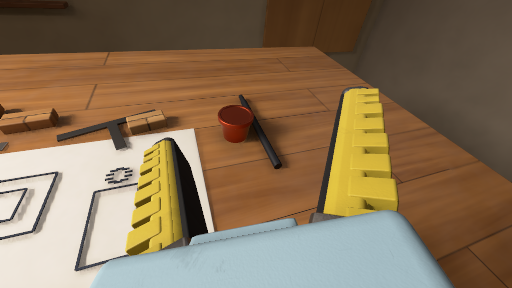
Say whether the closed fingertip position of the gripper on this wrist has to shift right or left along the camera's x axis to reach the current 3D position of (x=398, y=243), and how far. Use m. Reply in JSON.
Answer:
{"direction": "right", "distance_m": 0.026}

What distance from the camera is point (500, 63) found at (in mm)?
1324

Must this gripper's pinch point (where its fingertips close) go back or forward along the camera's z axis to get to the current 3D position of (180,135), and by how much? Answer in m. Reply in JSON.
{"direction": "forward", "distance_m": 0.290}

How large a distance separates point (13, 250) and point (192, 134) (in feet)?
0.93

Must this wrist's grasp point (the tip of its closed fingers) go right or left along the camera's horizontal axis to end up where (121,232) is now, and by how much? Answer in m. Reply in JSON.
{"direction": "left", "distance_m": 0.180}

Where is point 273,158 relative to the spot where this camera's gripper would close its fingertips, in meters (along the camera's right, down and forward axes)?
(0.031, 0.034, 0.248)

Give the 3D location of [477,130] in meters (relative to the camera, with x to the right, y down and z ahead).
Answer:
(1.553, -0.095, 1.481)

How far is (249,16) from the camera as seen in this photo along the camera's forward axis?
1685 millimetres

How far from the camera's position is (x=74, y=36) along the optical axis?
4.654ft

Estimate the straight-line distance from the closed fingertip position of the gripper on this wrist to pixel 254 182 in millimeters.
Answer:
235

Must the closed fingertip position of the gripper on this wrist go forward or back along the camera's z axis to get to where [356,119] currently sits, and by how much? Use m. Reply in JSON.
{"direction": "back", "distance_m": 0.047}

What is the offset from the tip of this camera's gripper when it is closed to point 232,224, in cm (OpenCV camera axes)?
(-3.5, 12.4, 16.5)

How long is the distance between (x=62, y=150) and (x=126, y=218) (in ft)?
0.67

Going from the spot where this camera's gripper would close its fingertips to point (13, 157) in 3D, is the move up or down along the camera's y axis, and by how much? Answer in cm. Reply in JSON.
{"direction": "down", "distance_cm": 3.0}

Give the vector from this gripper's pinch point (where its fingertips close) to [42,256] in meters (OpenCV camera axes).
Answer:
(-0.256, 0.142, 0.112)

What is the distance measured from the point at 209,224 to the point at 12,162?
1.139 ft

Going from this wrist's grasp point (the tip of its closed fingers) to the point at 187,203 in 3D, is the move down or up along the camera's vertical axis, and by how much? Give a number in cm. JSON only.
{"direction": "down", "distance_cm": 3.3}

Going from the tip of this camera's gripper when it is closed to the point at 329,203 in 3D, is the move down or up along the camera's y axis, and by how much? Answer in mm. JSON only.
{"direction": "down", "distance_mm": 26}

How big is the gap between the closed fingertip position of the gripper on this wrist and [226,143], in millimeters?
295

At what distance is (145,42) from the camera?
1.57 m
